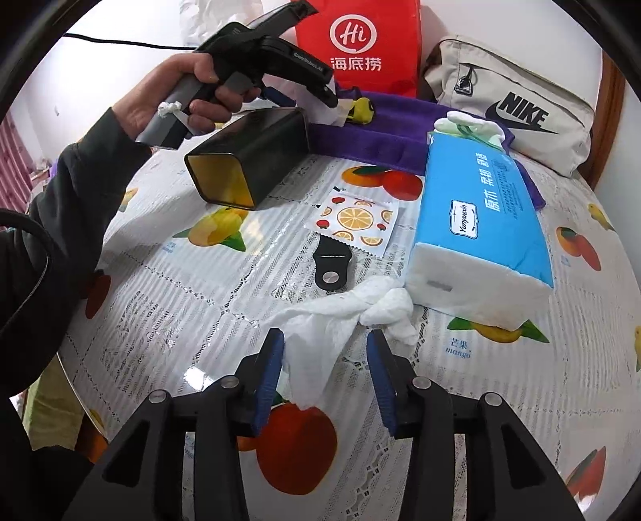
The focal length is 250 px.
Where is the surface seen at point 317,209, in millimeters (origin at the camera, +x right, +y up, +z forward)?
(-7, 56, 213)

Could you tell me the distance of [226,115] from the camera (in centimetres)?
18.7

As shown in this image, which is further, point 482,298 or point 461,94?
point 461,94

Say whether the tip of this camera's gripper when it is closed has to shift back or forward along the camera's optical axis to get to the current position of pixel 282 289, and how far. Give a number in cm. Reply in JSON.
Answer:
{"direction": "forward", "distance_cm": 3.6}

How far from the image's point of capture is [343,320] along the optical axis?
0.143 meters

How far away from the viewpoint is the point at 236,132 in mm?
200

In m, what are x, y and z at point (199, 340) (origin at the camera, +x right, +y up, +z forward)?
(-0.085, -0.045, 0.146)

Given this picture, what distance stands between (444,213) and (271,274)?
0.120 metres

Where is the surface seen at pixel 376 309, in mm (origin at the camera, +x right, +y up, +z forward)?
(29, -21, 140)

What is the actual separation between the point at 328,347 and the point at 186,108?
22.5 centimetres

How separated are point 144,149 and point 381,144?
9.74 inches

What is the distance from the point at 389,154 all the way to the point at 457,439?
0.258 m

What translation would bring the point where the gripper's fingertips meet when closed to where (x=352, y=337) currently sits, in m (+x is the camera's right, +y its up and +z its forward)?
(0.015, -0.001, 0.012)

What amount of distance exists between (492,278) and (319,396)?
11.1cm

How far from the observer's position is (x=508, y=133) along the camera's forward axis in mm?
260

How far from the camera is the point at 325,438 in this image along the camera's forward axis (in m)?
0.108

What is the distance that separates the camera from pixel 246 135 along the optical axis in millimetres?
192

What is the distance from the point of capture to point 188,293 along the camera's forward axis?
16.9cm

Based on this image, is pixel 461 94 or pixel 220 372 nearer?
pixel 220 372

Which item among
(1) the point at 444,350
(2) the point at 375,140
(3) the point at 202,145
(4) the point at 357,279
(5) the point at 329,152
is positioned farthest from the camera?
(5) the point at 329,152

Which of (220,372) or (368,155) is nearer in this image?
(220,372)

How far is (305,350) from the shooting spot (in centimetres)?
13.1

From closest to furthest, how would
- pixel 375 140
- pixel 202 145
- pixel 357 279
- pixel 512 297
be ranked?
pixel 512 297
pixel 357 279
pixel 202 145
pixel 375 140

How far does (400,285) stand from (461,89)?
1.263 feet

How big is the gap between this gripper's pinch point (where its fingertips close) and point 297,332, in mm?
19

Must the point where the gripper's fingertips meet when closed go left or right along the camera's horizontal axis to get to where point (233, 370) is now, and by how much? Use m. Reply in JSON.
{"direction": "left", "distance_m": 0.057}

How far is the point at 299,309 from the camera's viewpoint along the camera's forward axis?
0.149 metres
